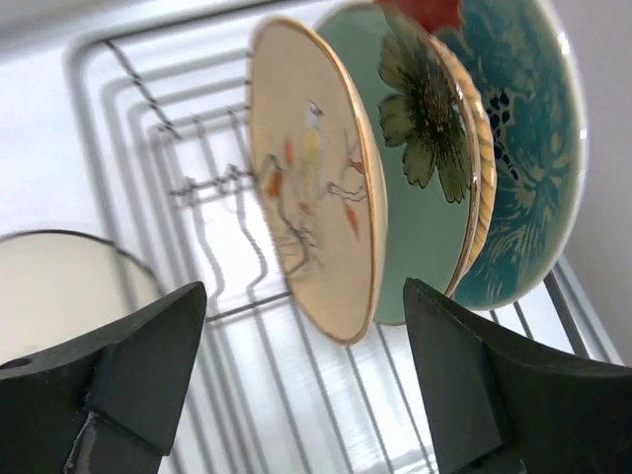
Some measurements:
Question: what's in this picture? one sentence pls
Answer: A dark two-fingered gripper is in front of a metal wire rack holding several decorated plates, with another pale round item off to the left.

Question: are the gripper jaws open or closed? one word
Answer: Open

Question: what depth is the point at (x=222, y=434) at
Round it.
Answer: Seen from the camera, the point at (x=222, y=434) lies at a depth of 31 cm.

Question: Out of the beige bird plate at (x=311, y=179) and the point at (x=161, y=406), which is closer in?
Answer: Of the two, the beige bird plate at (x=311, y=179) and the point at (x=161, y=406), the one nearest the camera is the point at (x=161, y=406).

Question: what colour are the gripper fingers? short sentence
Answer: The gripper fingers are black.

